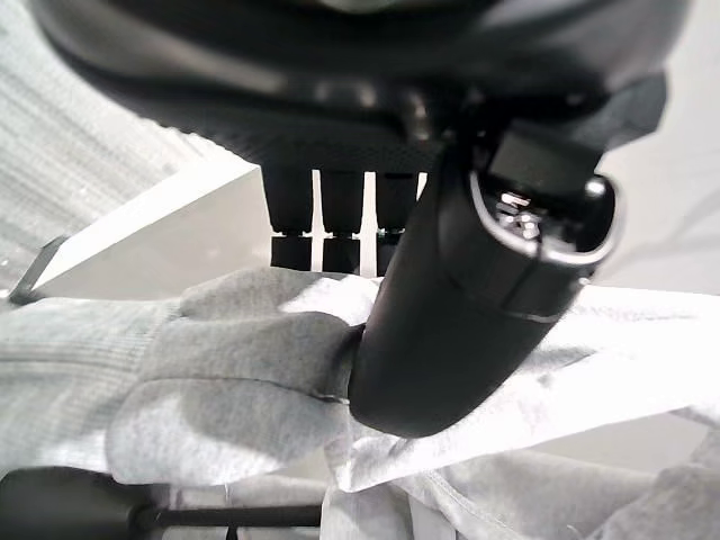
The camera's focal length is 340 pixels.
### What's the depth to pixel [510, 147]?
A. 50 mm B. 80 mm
A

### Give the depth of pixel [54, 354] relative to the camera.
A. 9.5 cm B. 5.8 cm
A

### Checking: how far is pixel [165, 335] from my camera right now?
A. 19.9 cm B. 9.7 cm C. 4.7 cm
B

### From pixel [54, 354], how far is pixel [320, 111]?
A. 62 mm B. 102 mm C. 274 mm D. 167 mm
B

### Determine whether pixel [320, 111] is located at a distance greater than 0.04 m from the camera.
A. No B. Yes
B

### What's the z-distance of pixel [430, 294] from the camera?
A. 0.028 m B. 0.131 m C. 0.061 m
C

